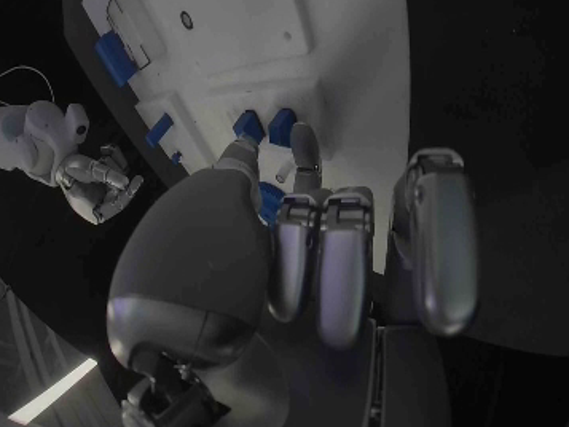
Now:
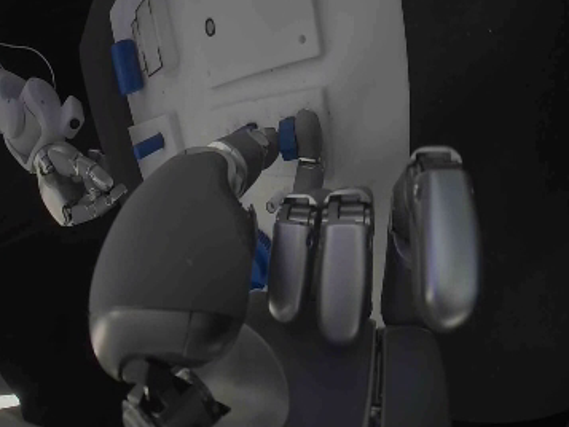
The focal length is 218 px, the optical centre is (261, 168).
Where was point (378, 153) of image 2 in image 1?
[378, 139]
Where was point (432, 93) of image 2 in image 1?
[436, 89]
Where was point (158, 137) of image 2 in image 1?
[166, 118]
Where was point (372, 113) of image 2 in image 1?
[370, 105]
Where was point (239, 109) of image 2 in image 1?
[236, 97]
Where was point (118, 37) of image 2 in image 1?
[100, 30]
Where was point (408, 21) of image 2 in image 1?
[412, 10]
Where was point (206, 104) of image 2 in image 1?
[203, 87]
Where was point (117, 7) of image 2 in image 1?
[87, 2]
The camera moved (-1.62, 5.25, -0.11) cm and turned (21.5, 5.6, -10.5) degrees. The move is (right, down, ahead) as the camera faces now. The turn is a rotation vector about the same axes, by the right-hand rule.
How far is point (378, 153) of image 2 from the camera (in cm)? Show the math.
In image 1: (378, 139)
Lens distortion: too large to triangulate
Depth ≈ 12.6 cm
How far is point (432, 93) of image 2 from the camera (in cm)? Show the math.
In image 1: (436, 89)
Lens distortion: too large to triangulate
Depth ≈ 9.7 cm
